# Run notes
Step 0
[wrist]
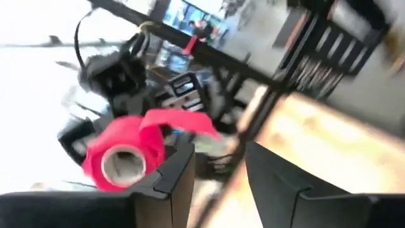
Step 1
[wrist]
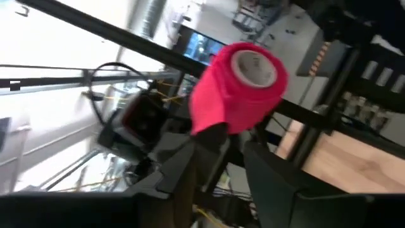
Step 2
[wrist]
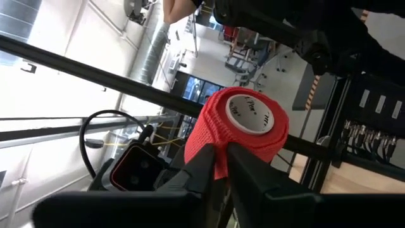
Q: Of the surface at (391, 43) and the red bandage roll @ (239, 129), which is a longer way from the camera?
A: the surface at (391, 43)
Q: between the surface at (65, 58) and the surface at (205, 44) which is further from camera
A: the surface at (205, 44)
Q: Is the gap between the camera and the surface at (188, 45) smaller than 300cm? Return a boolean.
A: false
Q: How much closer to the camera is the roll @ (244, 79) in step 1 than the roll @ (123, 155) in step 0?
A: 2.3cm
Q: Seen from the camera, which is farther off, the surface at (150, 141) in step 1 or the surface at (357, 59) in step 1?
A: the surface at (357, 59) in step 1
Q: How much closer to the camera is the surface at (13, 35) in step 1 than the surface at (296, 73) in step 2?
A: 135.5cm
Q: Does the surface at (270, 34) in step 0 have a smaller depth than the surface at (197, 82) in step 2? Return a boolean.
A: true
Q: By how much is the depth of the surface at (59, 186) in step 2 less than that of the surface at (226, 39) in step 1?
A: 148.3cm
